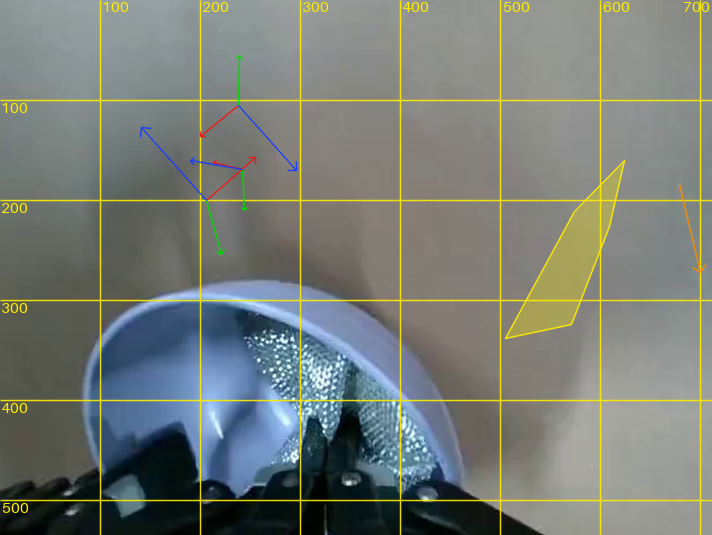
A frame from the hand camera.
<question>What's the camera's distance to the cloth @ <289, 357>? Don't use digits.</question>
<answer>eighteen centimetres</answer>
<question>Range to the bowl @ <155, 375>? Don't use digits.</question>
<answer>eighteen centimetres</answer>
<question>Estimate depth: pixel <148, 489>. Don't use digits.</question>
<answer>seventeen centimetres</answer>
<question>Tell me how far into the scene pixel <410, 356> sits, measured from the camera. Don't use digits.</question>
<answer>fifteen centimetres</answer>
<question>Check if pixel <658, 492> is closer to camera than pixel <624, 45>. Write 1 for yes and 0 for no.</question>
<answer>0</answer>
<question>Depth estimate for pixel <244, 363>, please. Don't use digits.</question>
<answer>nineteen centimetres</answer>
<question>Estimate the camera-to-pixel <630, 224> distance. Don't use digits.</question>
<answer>fifteen centimetres</answer>
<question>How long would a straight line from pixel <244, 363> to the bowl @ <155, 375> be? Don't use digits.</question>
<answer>three centimetres</answer>
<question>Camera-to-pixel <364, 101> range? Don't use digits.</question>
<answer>sixteen centimetres</answer>
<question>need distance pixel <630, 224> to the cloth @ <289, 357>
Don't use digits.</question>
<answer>thirteen centimetres</answer>
